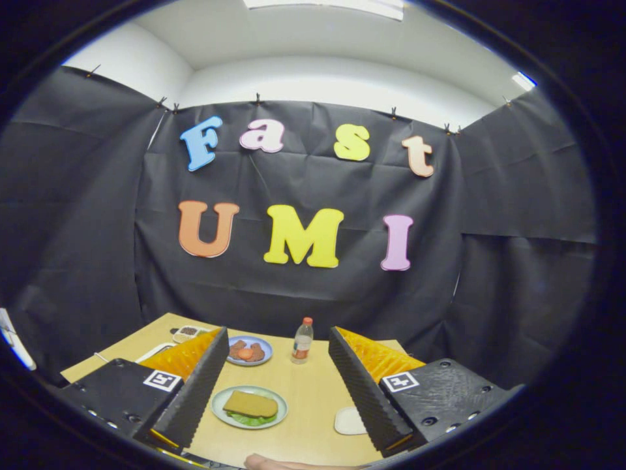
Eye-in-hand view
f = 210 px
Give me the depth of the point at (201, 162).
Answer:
35.6 in
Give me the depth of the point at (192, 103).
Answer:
34.9 in
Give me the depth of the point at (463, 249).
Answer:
37.6 in
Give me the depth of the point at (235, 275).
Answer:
36.8 in
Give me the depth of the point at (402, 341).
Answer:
38.4 in
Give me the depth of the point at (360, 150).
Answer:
38.8 in
